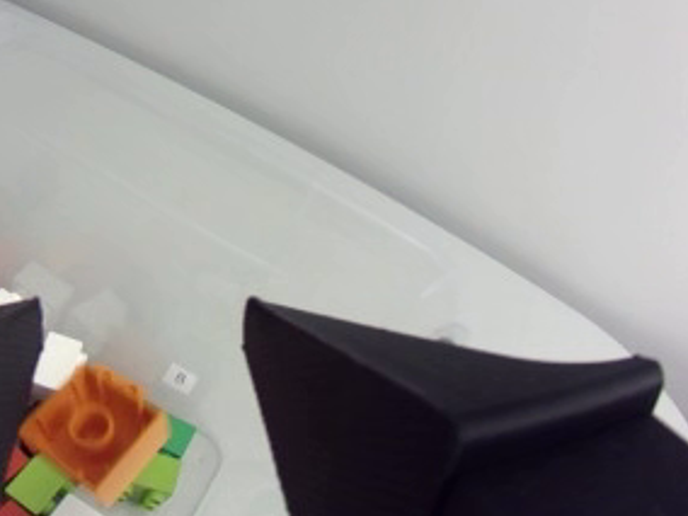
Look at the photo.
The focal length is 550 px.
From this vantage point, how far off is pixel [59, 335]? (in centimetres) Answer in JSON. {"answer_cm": 25.6}
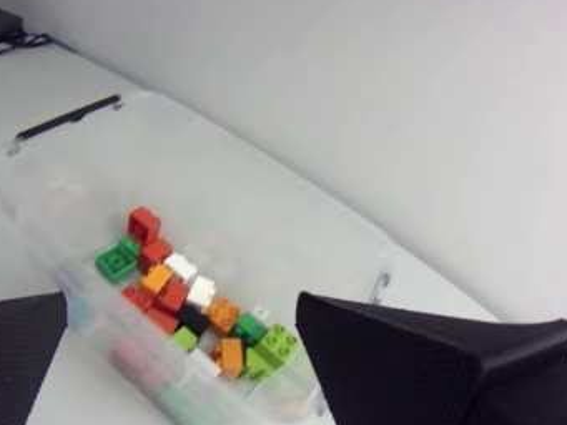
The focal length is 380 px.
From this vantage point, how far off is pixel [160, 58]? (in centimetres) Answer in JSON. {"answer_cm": 65.6}
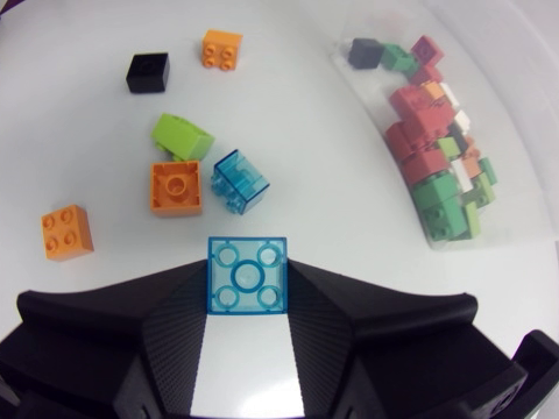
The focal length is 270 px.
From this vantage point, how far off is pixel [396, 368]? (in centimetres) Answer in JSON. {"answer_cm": 3.7}
